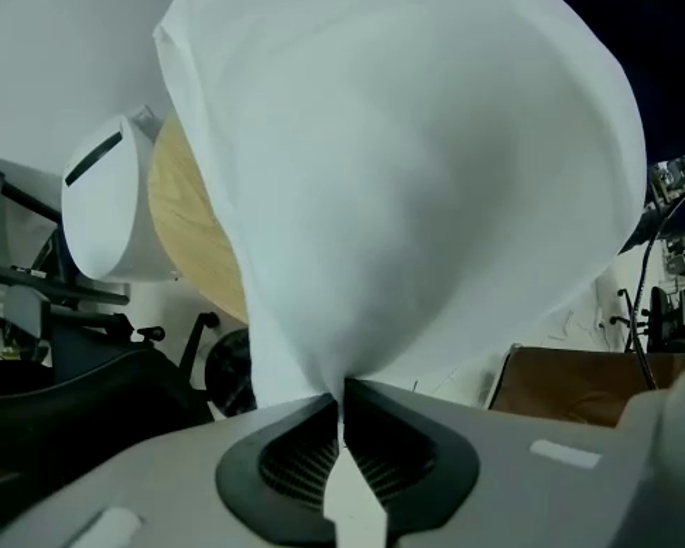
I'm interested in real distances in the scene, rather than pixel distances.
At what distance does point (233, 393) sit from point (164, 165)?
0.657m

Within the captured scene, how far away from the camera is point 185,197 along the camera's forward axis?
21.0 cm

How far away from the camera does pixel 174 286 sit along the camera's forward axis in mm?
850

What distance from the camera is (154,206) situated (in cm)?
20.4

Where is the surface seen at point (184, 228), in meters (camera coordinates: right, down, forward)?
(-0.176, -0.052, 0.203)

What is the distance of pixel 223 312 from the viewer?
83.5 cm

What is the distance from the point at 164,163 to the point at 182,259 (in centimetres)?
14.7

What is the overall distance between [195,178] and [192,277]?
12.2cm

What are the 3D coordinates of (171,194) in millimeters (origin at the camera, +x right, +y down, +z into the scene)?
(-206, -98, 208)

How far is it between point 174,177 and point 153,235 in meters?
0.520

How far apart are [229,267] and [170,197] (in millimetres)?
128

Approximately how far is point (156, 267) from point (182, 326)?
0.333 meters

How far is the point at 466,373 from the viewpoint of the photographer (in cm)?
82.0

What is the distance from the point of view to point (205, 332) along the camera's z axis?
803 millimetres

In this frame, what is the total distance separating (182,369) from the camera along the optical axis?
25.90 inches

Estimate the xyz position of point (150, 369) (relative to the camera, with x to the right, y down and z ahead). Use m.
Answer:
(-0.368, 0.181, 0.302)

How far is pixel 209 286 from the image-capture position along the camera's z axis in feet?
0.642

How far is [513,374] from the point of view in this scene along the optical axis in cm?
62.9
